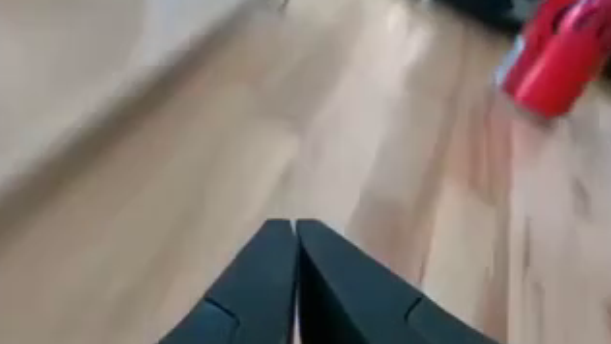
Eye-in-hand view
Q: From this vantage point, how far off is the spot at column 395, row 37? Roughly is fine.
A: Maybe 22 in.
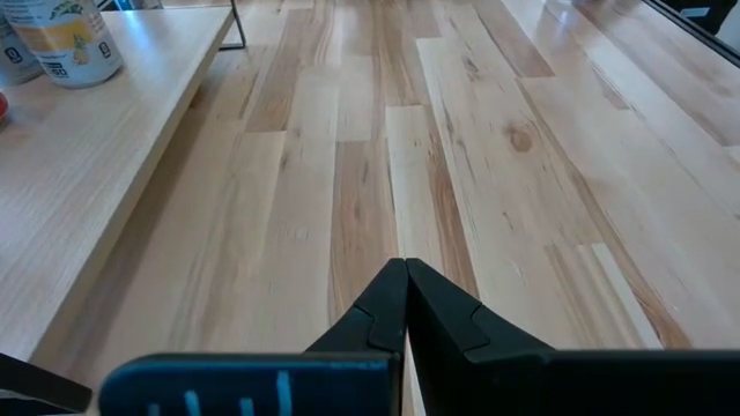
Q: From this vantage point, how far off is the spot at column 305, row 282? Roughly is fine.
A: Maybe 9 in.
